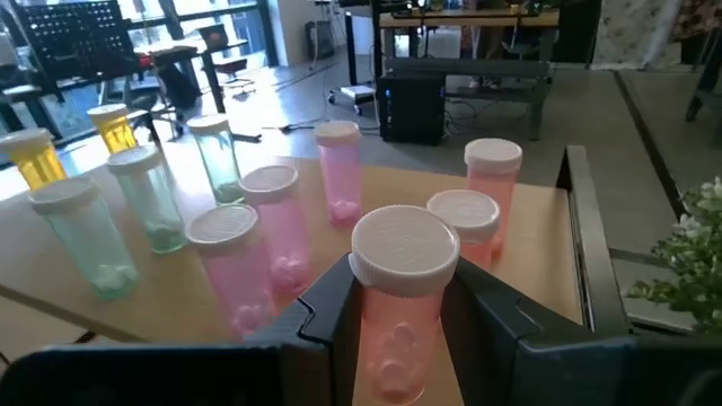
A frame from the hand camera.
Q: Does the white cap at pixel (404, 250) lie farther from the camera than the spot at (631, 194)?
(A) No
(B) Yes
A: A
